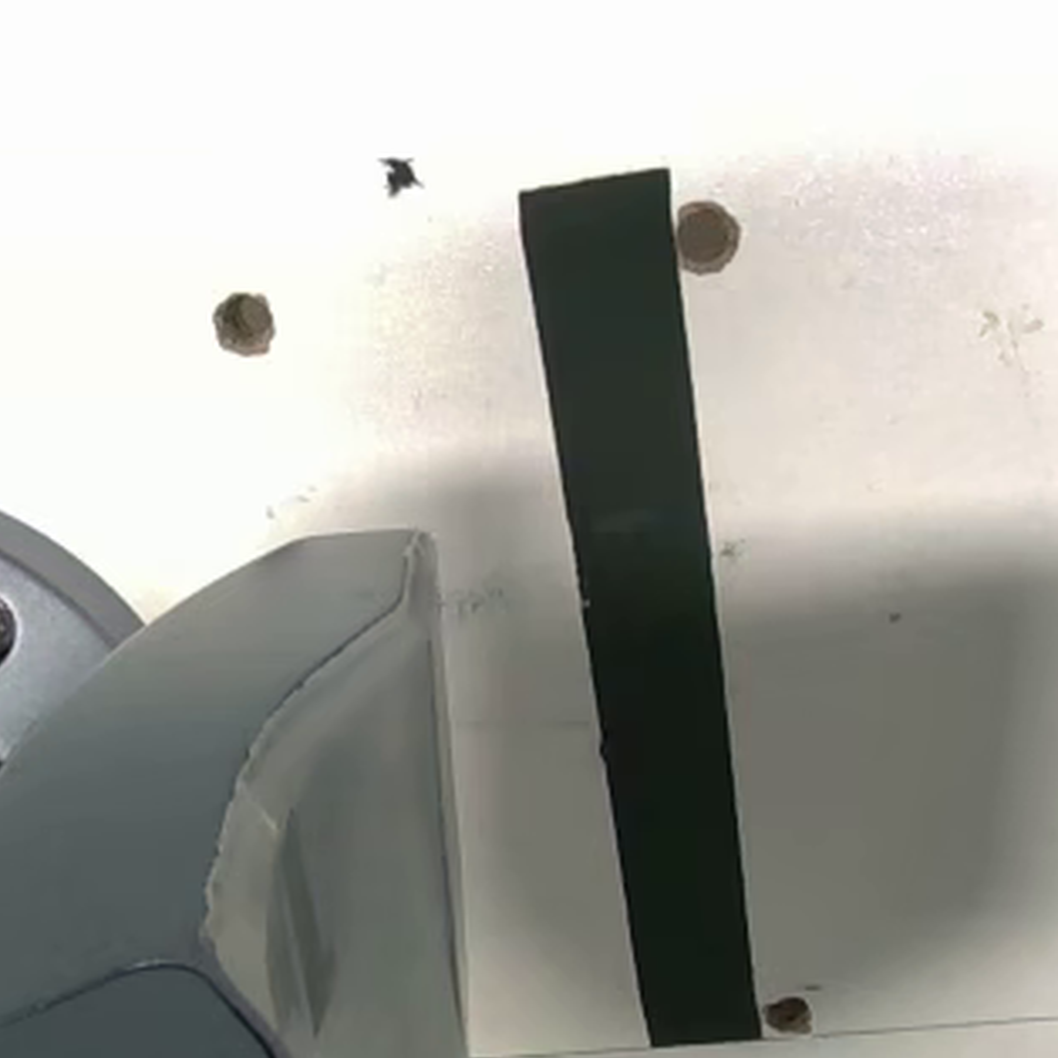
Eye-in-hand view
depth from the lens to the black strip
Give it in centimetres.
18

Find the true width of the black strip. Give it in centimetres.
2

